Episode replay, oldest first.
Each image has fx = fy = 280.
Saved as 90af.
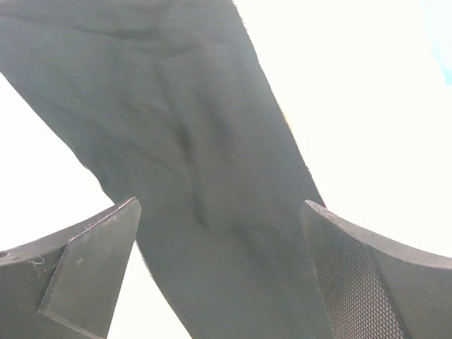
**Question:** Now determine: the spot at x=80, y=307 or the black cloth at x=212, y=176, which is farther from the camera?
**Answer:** The black cloth at x=212, y=176 is further away.

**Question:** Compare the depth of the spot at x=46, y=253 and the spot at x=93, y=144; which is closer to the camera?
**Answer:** Going with the spot at x=46, y=253.

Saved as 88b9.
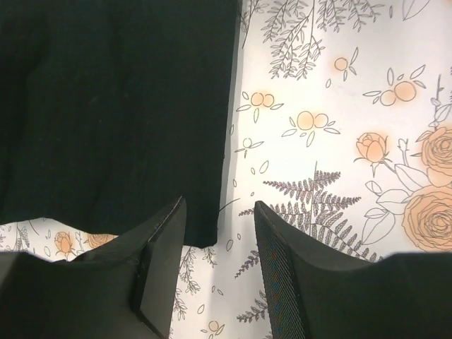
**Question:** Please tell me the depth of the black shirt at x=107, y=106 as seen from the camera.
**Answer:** Around 22.2 cm.

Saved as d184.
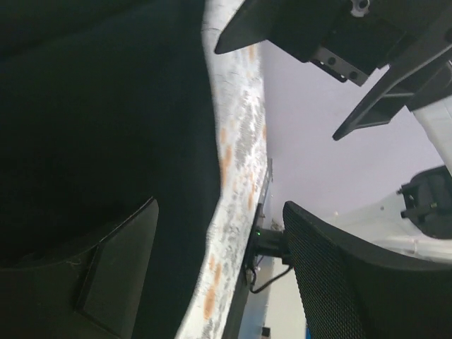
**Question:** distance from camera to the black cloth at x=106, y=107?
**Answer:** Close to 14.6 cm.

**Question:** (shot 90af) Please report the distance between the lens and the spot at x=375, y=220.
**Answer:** 41.6 cm from the camera.

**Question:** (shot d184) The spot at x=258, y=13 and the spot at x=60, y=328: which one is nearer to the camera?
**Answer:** Looks like the spot at x=60, y=328.

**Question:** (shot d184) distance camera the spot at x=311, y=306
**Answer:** I'd estimate 10.1 cm.

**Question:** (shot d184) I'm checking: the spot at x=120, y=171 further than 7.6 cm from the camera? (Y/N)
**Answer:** Y

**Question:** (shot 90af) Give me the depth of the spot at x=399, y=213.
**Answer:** The spot at x=399, y=213 sits about 44.2 cm away.

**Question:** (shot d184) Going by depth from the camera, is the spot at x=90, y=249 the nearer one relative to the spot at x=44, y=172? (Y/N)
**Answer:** Y

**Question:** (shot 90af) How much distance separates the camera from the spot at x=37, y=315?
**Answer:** 7.0 cm.

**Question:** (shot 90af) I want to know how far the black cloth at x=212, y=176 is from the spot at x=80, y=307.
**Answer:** It comes to 22.0 cm.

